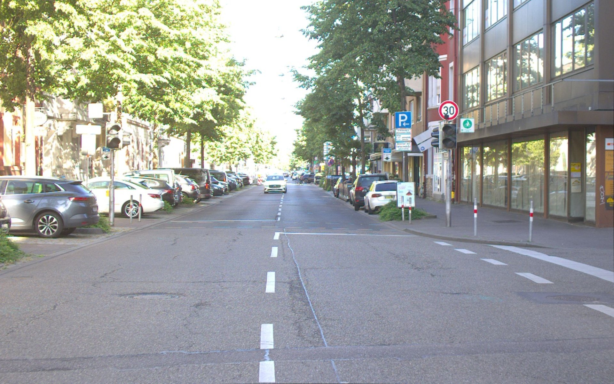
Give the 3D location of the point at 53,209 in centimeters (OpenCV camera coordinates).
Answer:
(-596, 49, 2602)

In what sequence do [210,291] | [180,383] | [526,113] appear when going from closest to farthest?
[180,383] < [210,291] < [526,113]

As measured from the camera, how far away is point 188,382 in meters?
7.98

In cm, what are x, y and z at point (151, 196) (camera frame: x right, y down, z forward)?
(-504, 26, 3604)

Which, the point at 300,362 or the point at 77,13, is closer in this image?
the point at 300,362

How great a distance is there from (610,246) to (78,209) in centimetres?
1224

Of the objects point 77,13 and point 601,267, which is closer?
point 601,267

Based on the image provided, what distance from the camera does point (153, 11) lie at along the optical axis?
4141 cm

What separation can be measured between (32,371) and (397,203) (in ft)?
108

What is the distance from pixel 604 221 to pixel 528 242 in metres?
5.71

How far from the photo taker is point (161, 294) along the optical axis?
13659 millimetres

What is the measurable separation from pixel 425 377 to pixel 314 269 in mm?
8827

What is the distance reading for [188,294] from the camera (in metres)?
13.6

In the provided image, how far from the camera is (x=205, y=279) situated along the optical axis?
606 inches

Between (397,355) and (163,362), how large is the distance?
1.96 metres

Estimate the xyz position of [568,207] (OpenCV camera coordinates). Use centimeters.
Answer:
(821, 59, 3422)

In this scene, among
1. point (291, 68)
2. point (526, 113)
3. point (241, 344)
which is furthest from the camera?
point (291, 68)

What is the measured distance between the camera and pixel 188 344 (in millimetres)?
9598

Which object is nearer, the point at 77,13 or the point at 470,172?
the point at 77,13

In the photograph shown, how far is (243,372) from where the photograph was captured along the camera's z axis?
8.36m

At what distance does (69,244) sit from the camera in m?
22.8

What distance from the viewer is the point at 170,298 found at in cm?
1331

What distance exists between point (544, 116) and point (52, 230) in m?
14.1
